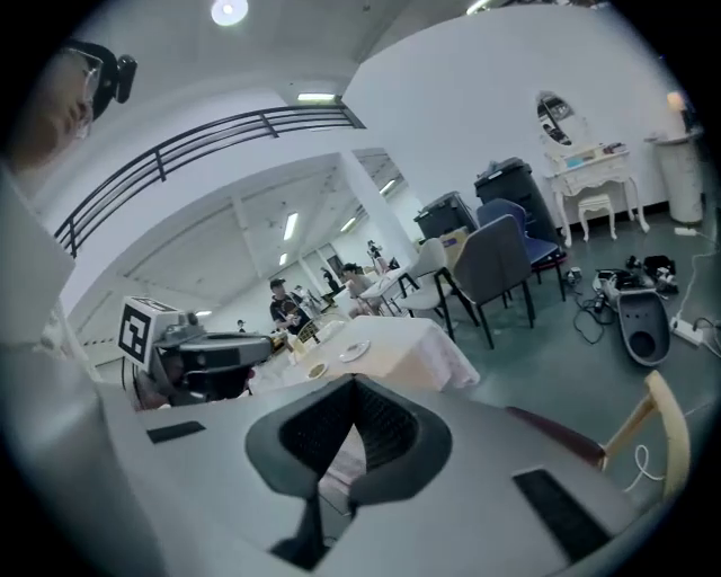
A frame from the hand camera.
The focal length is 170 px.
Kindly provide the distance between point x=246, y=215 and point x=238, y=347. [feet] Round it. Straight line: 10 ft.
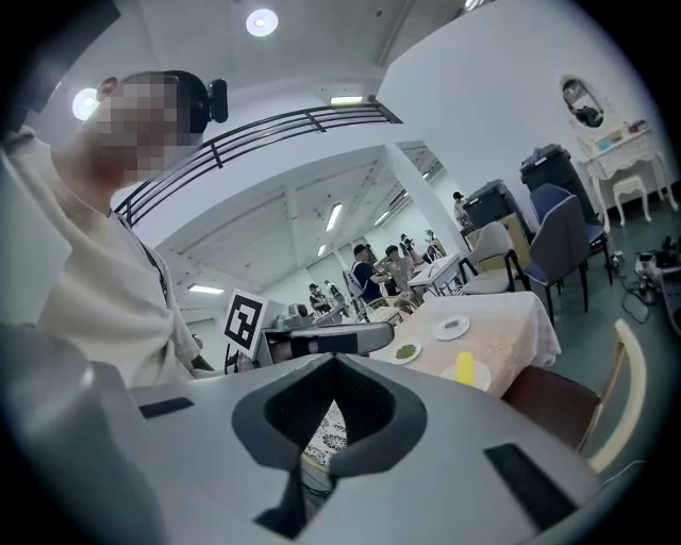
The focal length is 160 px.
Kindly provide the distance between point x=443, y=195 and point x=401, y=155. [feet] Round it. Straight line: 11 ft.
